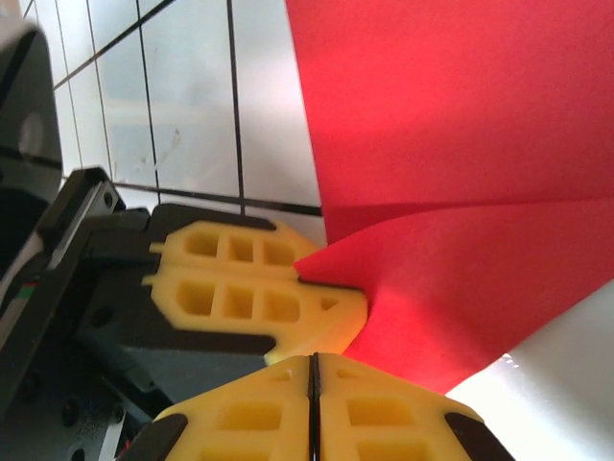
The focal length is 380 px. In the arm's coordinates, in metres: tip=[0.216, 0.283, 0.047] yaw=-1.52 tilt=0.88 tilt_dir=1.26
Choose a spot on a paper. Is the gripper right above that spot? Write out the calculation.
Paper: pixel (460, 144)
Spot straight below the gripper: (401, 331)
Gap right in the picture ~ 0.016 m
Gap up in the picture ~ 0.054 m
Picture right, in the arm's axes = (cos(yaw), sin(yaw)) = (cos(-1.52), sin(-1.52)) = (0.051, -0.999)
Picture up, in the arm's axes = (-sin(yaw), cos(yaw)) = (0.999, 0.051)
Move = gap right * picture right + gap up * picture up = 0.016 * (0.051, -0.999) + 0.054 * (0.999, 0.051) = (0.055, -0.013) m
Goal = tip + move = (0.216, 0.283) + (0.055, -0.013) = (0.271, 0.270) m
Length of the move = sqrt(0.055**2 + (-0.013)**2) = 0.057 m
Lined up (within 0.02 m)? 0.057 >= 0.02, so no
